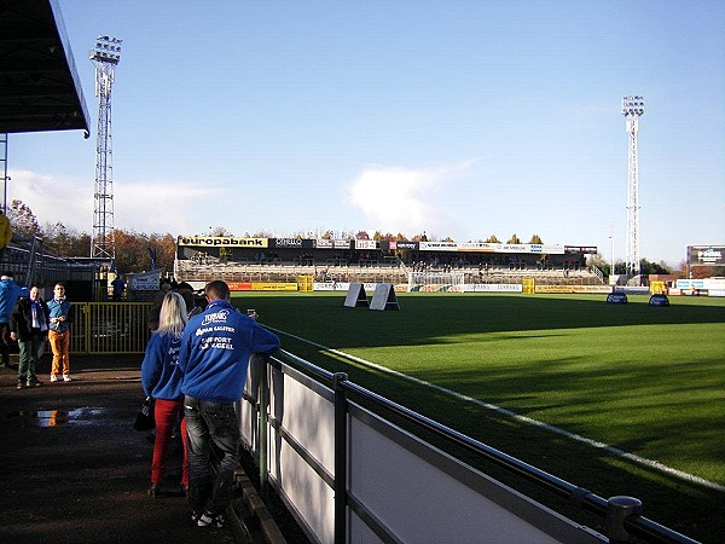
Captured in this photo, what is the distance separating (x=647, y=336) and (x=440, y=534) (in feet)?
69.1

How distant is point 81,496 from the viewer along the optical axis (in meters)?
5.89

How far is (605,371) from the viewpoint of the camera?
1338 centimetres

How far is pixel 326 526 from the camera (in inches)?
164

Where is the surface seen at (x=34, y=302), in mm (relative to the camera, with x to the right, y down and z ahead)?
(-5377, 505, 11539)

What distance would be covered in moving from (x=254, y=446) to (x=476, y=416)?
345 centimetres

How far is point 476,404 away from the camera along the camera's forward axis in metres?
9.82

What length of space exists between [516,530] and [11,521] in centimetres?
453

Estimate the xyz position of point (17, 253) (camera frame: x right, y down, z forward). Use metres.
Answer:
(-10.37, -0.56, 21.17)

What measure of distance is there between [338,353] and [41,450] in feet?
30.0

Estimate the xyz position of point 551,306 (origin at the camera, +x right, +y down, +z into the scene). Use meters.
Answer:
(11.32, 2.06, 42.16)

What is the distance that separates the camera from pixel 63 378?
40.6 feet

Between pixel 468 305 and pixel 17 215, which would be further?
pixel 17 215

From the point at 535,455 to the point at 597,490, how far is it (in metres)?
1.12

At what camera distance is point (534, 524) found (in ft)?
6.50

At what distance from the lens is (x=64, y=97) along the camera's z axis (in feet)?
60.6

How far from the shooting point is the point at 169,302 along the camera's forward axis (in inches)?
234

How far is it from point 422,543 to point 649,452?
523cm

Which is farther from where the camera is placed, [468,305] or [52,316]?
[468,305]

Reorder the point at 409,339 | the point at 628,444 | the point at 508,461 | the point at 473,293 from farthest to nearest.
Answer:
the point at 473,293 → the point at 409,339 → the point at 628,444 → the point at 508,461

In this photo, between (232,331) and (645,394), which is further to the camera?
(645,394)

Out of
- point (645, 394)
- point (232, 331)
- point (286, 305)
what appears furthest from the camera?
point (286, 305)

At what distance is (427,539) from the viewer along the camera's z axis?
2705 mm
